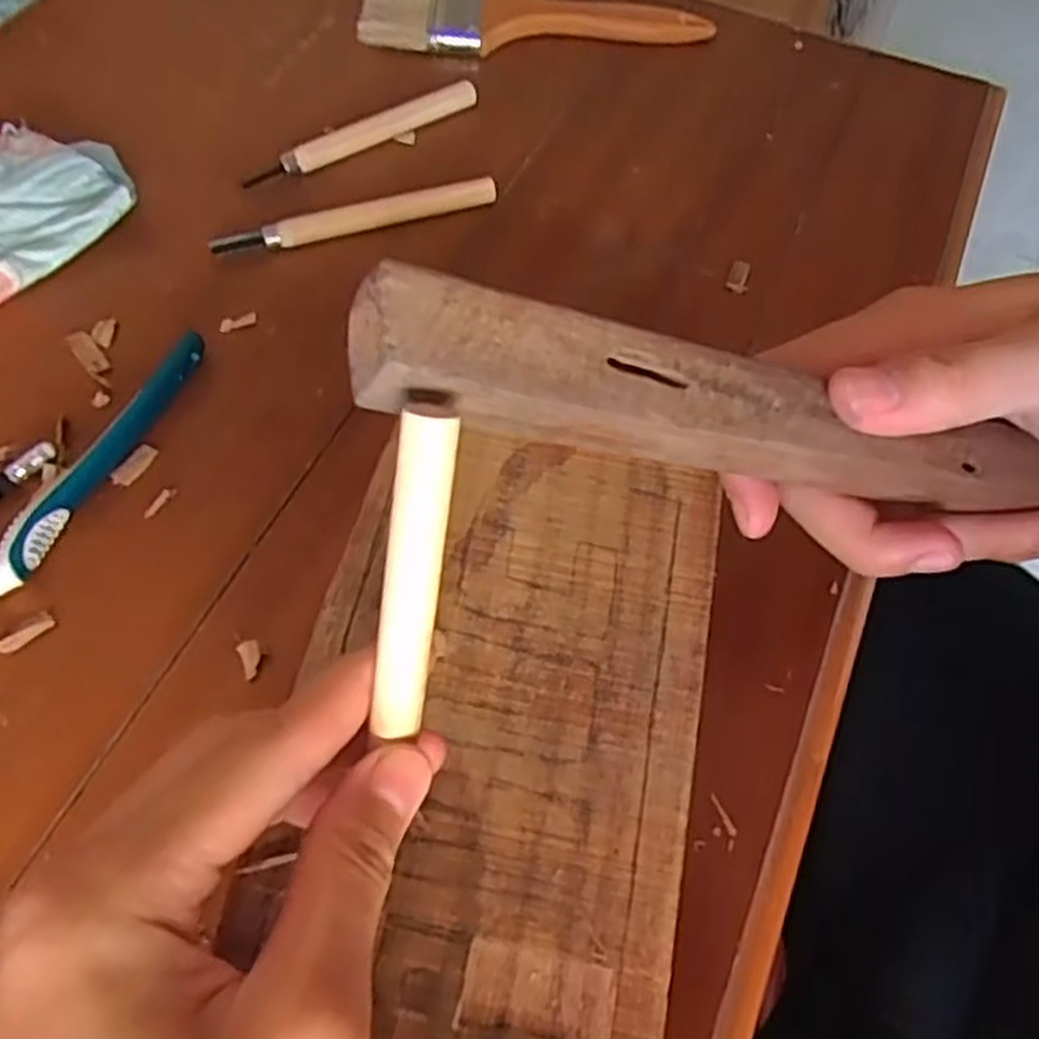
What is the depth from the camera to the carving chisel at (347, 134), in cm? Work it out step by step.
Edge pixels: (242, 183), (476, 90)
True span across the view ~ 12.2 cm
Span in the image = sqrt((476 - 242)**2 + (183 - 90)**2) = 252 px
Focal length ~ 850 px
Distance from the camera = focal length * true span / span in the image = 850 * 12.2 / 252 = 41.2 cm
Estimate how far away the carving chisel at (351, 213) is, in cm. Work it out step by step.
Edge pixels: (210, 251), (496, 187)
True span across the view ~ 13.2 cm
Span in the image = sqrt((496 - 210)**2 + (251 - 187)**2) = 293 px
Distance from the camera = focal length * true span / span in the image = 850 * 13.2 / 293 = 38.3 cm
